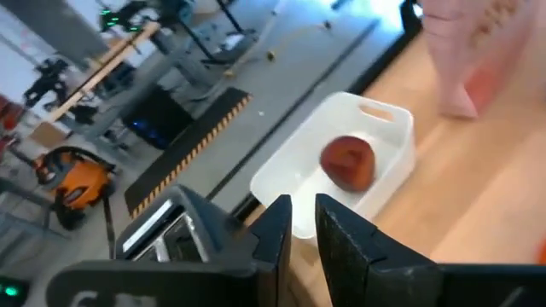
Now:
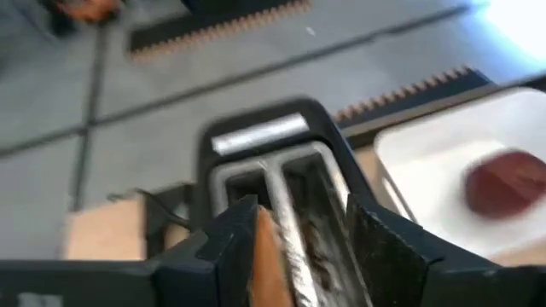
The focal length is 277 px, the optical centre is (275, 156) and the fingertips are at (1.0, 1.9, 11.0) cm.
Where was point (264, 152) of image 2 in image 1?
[153, 234]
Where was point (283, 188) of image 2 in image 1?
[162, 253]
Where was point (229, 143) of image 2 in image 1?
[131, 241]
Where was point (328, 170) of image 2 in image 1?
[188, 227]
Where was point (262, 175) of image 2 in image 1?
[151, 250]
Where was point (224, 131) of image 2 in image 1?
[131, 234]
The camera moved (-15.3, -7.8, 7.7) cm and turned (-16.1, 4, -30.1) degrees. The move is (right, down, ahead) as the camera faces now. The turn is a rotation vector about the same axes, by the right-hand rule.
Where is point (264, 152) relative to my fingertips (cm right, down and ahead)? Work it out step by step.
Match in image 1: (153, 234)
Lens distortion: small
Corrected for the turn = (153, 234) rotated by (16.1, -4, 30.1) degrees = (127, 81)
Shift in x = 127 − 264 = -137 px
Pixels from centre = 127 − 275 = -148 px
Depth = (focal length × move right − pixels from centre × move ahead) / shift = (277 × (-15.3) − (-148) × 7.7) / (-137) = (-4238.1 − (-1139.6)) / (-137) = -3098.5 / (-137) = 22.6 cm
Right of the camera = (x − centre x) × depth / focal length = (264 − 275) × 22.6 / 277 = -0.9 cm
Down from the camera = (y − centre y) × depth / focal length = (152 − 156) × 22.6 / 277 = -0.3 cm
From the fingertips = (right, down, depth) − fingertips = (-0.9, -0.3, 22.6) − (1.0, 1.9, 11.0) = (-1.9, -2.2, 11.6) cm
Is that point where the fingertips would close? no
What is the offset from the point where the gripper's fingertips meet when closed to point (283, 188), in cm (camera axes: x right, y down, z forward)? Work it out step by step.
Match in image 1: (162, 253)
Lens distortion: small
Corrected for the turn = (162, 253) rotated by (16.1, -4, 30.1) degrees = (129, 103)
Shift in x = 129 − 283 = -154 px
Pixels from centre = 129 − 275 = -146 px
Depth = (focal length × move right − pixels from centre × move ahead) / shift = (277 × (-15.3) − (-146) × 7.7) / (-154) = (-4238.1 − (-1124.2)) / (-154) = -3113.9 / (-154) = 20.2 cm
Right of the camera = (x − centre x) × depth / focal length = (283 − 275) × 20.2 / 277 = 0.6 cm
Down from the camera = (y − centre y) × depth / focal length = (188 − 156) × 20.2 / 277 = 2.3 cm
From the fingertips = (right, down, depth) − fingertips = (0.6, 2.3, 20.2) − (1.0, 1.9, 11.0) = (-0.4, 0.4, 9.2) cm
Is that point where the fingertips would close? no
